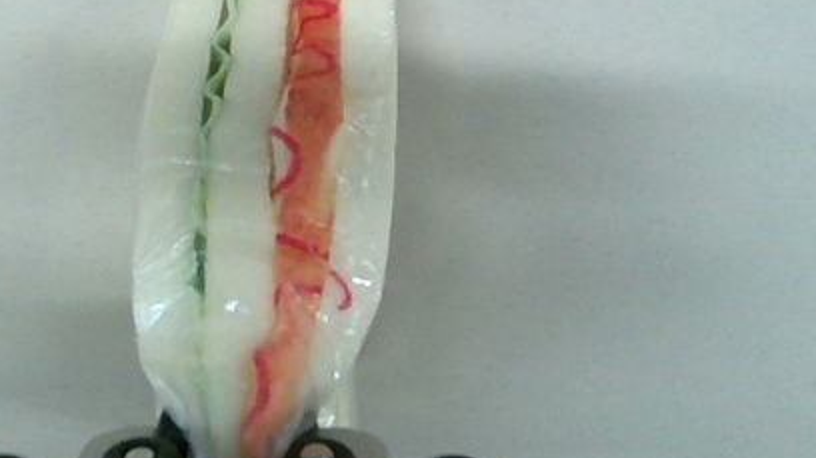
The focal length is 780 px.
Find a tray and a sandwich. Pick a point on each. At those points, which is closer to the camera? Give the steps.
Tray: pixel (705, 97), depth ≈ 21.9 cm
Sandwich: pixel (267, 255), depth ≈ 13.3 cm
Depths: 13.3 < 21.9
Closer to the camera: sandwich
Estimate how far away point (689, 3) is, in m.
0.212
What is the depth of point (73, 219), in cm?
22.4
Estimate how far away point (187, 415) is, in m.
0.128
